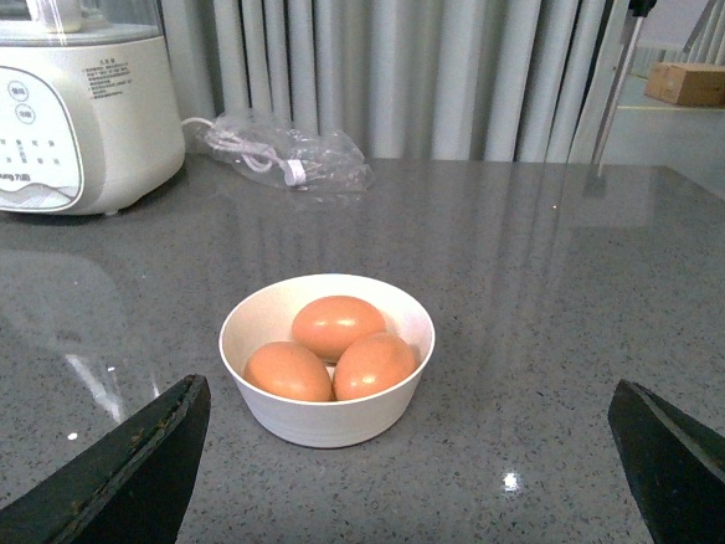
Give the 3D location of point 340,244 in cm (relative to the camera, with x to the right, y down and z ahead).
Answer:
(-2.1, -2.7, 48.0)

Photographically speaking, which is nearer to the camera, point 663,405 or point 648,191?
point 663,405

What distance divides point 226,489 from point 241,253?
0.256 metres

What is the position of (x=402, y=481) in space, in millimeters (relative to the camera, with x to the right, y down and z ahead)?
(20, 104, 243)

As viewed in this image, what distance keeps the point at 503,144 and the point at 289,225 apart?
376mm

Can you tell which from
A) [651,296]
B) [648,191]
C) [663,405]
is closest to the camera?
[663,405]

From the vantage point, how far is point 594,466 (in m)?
0.251

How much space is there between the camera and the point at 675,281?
0.421 metres

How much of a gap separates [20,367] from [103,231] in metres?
0.212

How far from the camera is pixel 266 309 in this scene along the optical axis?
305 mm

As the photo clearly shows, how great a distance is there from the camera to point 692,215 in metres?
0.549

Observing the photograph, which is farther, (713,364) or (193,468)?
(713,364)

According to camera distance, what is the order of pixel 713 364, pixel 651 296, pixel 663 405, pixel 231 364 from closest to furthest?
pixel 663 405 < pixel 231 364 < pixel 713 364 < pixel 651 296

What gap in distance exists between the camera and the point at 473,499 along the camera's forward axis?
0.233 meters

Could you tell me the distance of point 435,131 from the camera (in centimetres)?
72.9

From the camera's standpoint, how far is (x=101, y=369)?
313 millimetres

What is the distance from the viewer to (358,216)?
540mm

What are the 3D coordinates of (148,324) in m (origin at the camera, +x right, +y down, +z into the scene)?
(-0.155, 0.038, 0.356)

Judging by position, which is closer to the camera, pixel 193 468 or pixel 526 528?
pixel 193 468

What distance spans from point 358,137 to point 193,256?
37.7 centimetres

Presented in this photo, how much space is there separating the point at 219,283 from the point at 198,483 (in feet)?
0.645

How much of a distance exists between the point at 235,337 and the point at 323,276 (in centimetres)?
7.3

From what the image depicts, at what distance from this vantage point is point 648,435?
3.46 inches
